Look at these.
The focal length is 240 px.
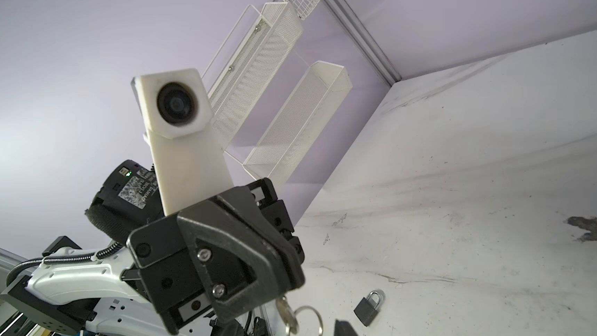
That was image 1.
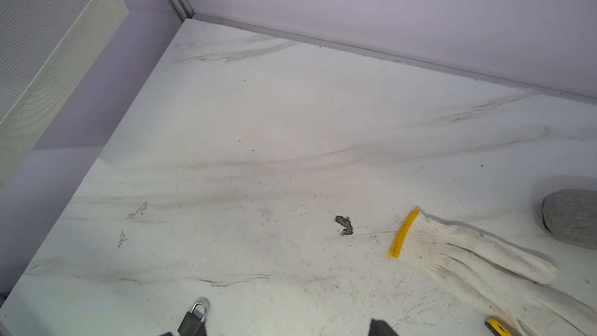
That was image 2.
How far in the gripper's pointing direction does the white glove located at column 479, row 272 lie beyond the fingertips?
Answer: Approximately 143 mm.
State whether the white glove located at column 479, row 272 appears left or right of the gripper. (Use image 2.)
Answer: Right.
